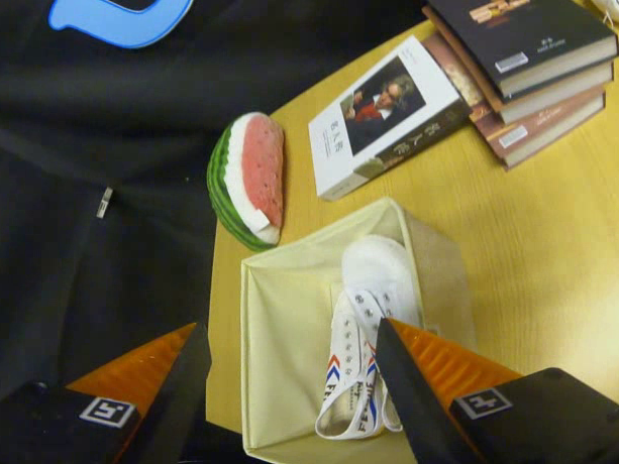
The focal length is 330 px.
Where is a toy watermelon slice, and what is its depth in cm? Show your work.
Location: (245, 166)
Edges: (207, 181), (282, 181)
Apparent size = 282 - 207 = 75 px
Real size ~ 14.4 cm
Distance = focal length * real size / apparent size = 330 * 14.4 / 75 = 63.4 cm
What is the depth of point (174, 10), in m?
0.608
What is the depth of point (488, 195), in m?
0.365
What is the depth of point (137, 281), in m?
1.011
